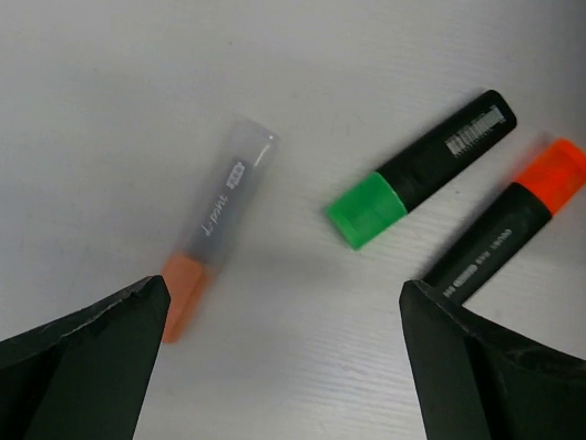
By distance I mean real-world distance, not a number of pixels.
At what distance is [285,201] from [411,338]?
0.108 metres

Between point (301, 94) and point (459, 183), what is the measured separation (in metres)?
0.093

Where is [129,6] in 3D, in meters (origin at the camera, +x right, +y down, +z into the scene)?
(-0.082, -0.107, 0.221)

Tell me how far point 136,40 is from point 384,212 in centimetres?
15.0

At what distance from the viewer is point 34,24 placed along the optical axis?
0.724 feet

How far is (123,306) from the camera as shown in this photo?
11.6 cm

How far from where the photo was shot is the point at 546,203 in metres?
0.209

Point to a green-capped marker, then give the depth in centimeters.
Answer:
(422, 167), 21.0 centimeters

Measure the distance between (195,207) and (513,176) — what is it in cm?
16.5

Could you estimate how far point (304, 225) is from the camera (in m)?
0.223

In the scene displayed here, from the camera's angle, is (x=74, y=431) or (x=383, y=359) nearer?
(x=74, y=431)

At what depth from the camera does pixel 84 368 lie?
9.5cm

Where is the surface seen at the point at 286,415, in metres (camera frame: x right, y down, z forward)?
(-0.003, 0.103, 0.224)

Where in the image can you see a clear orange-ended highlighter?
(217, 227)

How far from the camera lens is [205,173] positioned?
22.2 cm

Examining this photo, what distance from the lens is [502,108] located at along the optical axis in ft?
0.702

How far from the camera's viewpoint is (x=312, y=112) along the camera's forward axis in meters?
0.223

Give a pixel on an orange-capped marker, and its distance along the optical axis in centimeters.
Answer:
(511, 220), 21.0 centimeters

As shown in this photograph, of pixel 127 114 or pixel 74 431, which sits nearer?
pixel 74 431
